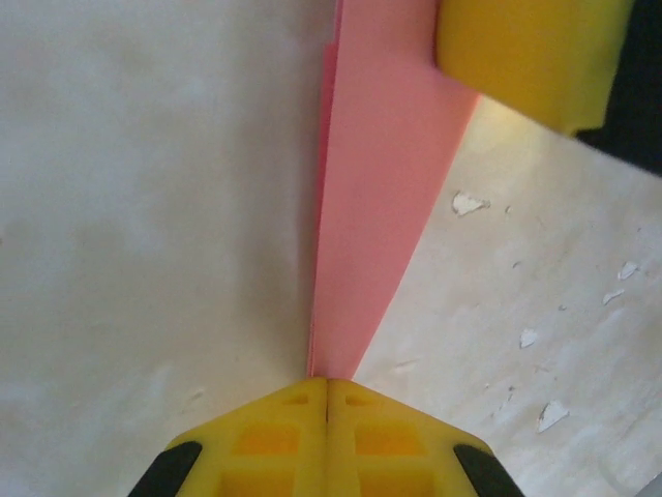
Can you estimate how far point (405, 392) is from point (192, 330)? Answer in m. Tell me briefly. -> The distance of point (192, 330) from point (405, 392) is about 0.061 meters.
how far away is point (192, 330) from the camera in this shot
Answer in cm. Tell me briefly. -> Along the camera's viewing axis, point (192, 330) is 7.8 centimeters out.
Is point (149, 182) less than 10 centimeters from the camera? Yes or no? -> Yes
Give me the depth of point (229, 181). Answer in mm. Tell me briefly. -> The camera is separated from point (229, 181) by 72 millimeters.
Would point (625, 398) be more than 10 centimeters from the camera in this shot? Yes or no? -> Yes
